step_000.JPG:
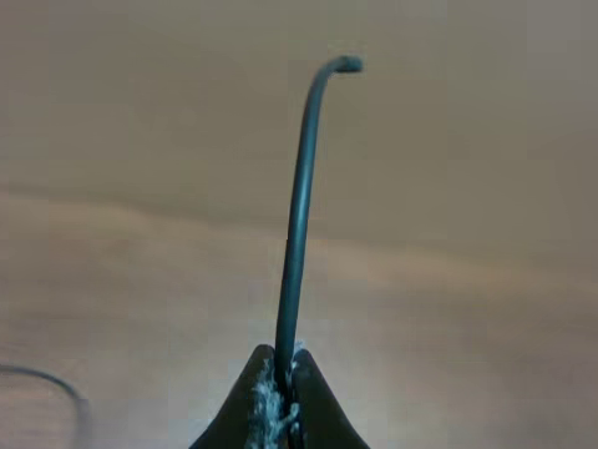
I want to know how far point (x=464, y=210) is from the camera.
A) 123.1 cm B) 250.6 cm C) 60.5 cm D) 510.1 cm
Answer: C
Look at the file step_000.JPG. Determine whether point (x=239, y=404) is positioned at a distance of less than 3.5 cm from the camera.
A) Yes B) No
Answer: B
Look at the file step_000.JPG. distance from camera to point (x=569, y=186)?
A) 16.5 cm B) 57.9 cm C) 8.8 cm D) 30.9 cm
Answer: B
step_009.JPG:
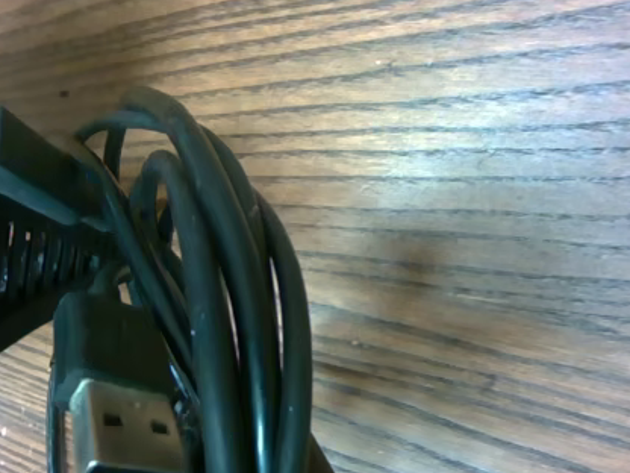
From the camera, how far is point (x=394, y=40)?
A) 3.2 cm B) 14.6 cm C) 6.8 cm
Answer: B
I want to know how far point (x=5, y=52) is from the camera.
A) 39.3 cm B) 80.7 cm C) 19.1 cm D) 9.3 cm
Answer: C
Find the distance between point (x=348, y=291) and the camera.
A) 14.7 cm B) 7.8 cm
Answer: A
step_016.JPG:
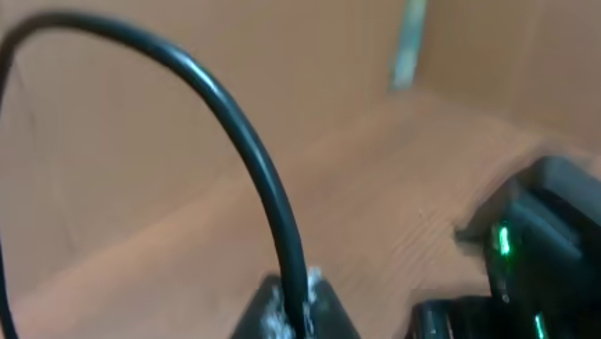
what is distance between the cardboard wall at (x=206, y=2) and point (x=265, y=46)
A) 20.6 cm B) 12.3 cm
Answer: B
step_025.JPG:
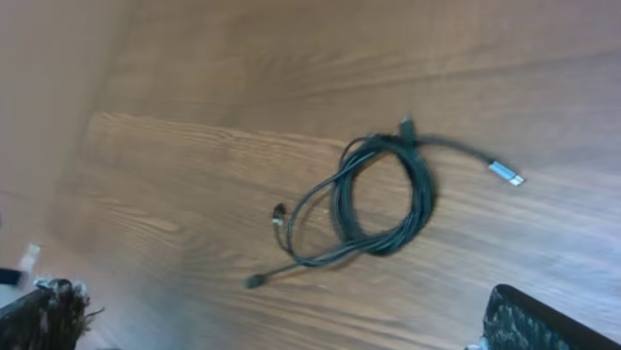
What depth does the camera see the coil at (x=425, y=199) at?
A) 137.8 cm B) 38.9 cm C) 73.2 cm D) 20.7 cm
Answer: B
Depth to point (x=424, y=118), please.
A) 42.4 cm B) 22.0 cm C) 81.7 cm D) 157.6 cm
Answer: A
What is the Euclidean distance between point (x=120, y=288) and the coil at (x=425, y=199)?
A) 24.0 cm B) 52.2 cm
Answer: B
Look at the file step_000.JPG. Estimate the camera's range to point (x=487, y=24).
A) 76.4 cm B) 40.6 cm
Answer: B
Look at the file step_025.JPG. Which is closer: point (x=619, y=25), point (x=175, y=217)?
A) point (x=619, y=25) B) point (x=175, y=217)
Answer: A
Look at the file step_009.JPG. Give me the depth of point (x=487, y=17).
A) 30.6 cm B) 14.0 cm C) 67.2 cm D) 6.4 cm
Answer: B
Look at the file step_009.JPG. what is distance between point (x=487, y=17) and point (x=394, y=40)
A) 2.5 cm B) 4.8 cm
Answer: A
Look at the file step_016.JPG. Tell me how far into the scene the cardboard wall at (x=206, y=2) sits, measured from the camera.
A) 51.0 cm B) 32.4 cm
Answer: A
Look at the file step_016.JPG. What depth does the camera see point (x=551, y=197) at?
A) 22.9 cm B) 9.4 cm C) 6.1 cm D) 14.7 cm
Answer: A
